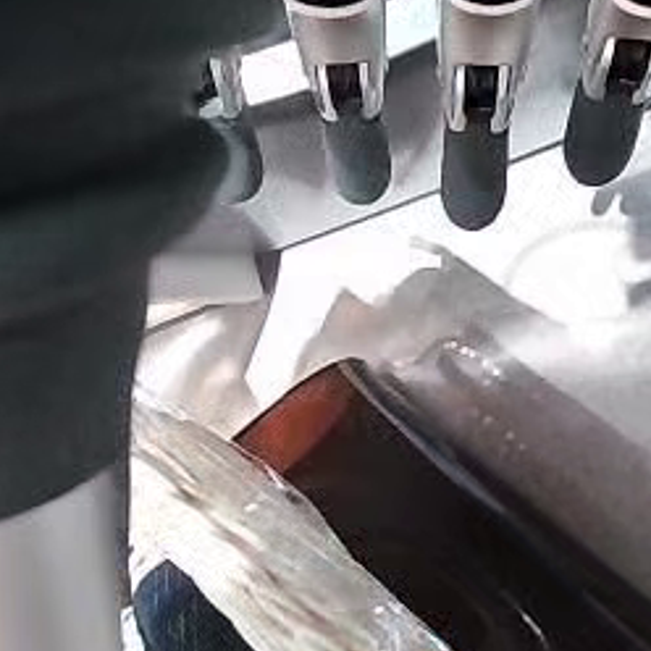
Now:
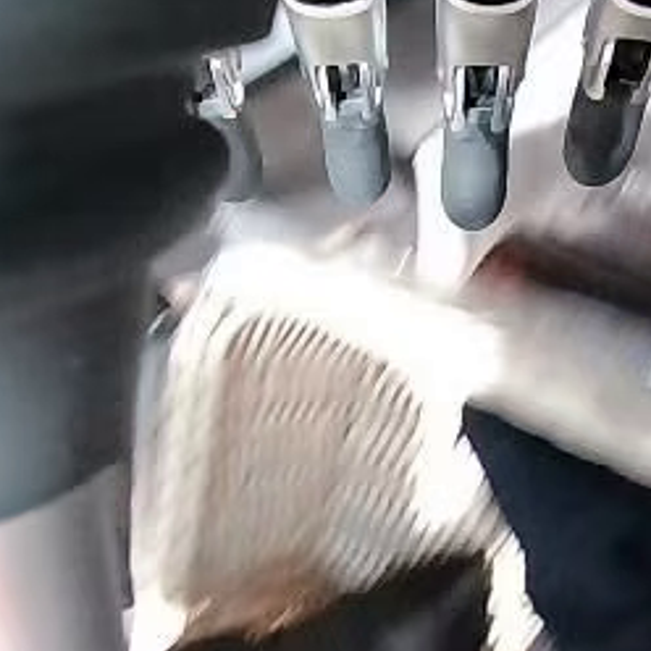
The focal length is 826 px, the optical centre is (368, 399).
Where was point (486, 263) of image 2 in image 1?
[315, 380]
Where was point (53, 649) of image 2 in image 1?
on the gripper
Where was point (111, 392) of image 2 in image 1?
on the gripper
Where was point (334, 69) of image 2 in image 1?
on the gripper
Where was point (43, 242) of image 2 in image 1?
on the gripper
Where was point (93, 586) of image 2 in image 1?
on the gripper
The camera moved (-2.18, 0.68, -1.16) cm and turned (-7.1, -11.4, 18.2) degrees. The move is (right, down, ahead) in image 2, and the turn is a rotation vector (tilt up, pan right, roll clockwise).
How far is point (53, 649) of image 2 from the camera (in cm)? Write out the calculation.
In image 1: it moves with the camera, so can't triangulate
Depth by eye ≈ 6.8 cm
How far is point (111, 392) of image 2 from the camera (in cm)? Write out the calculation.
In image 1: it moves with the camera, so can't triangulate
Depth by eye ≈ 6.2 cm
